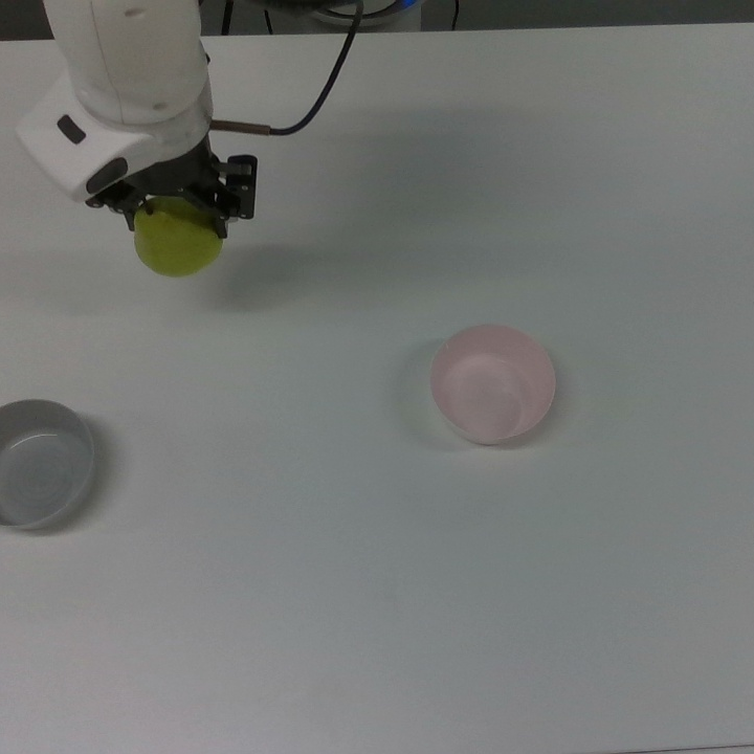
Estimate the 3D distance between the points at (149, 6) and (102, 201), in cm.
28.1
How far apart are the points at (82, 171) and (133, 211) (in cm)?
18.6
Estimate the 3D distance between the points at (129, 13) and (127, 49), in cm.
2.7
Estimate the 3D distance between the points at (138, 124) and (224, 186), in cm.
17.8
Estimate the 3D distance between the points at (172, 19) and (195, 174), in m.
0.175
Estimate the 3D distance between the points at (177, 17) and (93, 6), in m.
0.049
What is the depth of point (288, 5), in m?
0.608
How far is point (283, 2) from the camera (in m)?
0.605
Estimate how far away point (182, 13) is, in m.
0.539
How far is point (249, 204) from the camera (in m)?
0.766
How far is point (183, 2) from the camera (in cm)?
53.6
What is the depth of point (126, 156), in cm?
62.0
